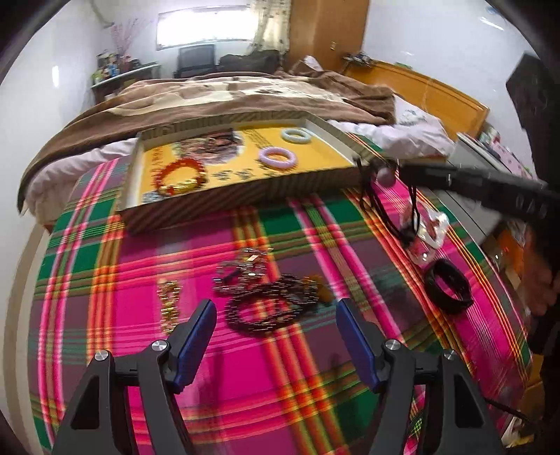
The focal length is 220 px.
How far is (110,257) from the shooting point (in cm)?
16.0

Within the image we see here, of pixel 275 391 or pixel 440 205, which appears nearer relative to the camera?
pixel 275 391

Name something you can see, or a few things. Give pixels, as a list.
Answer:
- silver bracelet (245, 270)
- dark bead bracelet (270, 310)
- black bangle (448, 285)
- gold chain (170, 305)
- clear plastic bag (429, 228)

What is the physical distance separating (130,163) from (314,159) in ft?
0.841

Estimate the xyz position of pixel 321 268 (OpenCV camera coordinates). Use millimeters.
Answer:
(37, 20, 178)

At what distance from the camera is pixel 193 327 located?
8.7cm

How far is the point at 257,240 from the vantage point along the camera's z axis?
192 millimetres

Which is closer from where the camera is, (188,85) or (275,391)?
(275,391)

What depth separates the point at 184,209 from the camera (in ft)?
0.607

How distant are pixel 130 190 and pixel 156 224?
73mm

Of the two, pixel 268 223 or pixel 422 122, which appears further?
pixel 422 122

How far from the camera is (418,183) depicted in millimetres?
117

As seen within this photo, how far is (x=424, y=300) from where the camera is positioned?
0.163 metres

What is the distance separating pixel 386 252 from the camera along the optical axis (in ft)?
0.649

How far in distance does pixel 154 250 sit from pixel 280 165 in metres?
0.181

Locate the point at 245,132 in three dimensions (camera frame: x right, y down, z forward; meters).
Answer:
(-0.057, -0.202, 0.345)

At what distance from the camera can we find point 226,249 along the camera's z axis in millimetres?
182

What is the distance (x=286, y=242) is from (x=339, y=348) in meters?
0.102
